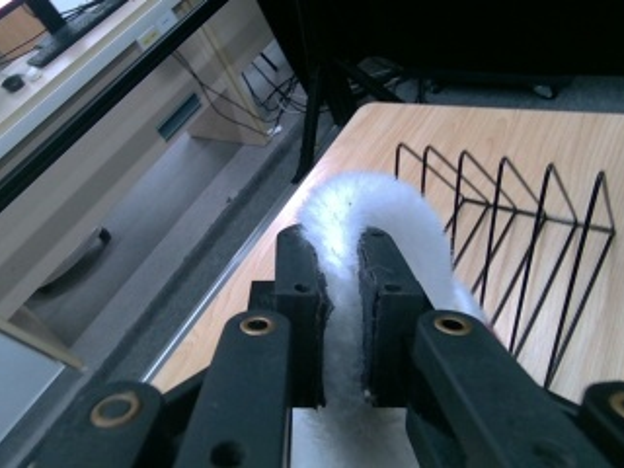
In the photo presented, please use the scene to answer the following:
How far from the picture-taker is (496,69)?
1481 millimetres

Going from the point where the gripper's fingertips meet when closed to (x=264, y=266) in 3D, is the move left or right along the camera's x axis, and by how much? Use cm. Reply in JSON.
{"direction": "left", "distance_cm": 7.1}

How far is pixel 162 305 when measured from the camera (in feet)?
4.76

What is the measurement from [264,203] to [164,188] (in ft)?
1.97

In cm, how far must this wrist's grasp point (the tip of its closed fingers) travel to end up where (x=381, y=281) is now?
3.3

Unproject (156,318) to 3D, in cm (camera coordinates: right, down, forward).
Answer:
(-53.3, 29.1, 142.2)

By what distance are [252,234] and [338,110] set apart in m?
0.61

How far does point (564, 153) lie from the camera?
53.1 cm

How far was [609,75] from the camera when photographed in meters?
1.30

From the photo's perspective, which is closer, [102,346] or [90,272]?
[102,346]

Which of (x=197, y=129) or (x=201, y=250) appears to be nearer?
(x=201, y=250)

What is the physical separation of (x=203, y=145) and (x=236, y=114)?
0.37 meters

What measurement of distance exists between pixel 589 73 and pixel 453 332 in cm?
157.9

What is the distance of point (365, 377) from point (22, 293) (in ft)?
4.76

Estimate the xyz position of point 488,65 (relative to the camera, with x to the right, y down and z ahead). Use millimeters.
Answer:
(604, -580, 1486)

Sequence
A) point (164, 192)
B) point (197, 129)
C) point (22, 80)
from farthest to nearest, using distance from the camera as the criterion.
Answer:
point (197, 129) > point (164, 192) > point (22, 80)

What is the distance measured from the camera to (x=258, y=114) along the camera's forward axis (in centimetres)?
180.4

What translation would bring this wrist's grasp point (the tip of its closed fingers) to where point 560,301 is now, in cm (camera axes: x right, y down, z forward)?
(23.7, 5.8, 30.8)

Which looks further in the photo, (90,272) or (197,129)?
(197,129)

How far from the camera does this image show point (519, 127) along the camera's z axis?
583 mm

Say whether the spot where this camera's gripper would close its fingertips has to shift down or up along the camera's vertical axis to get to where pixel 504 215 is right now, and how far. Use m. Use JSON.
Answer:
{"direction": "up", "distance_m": 0.029}

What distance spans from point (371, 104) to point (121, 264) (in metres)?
1.33

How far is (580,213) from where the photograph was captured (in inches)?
18.65

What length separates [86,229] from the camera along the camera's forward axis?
1327mm

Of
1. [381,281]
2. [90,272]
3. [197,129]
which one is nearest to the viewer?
[381,281]

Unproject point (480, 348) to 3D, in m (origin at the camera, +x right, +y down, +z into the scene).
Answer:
(0.026, 0.017, 0.066)

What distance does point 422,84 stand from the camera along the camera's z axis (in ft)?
5.51
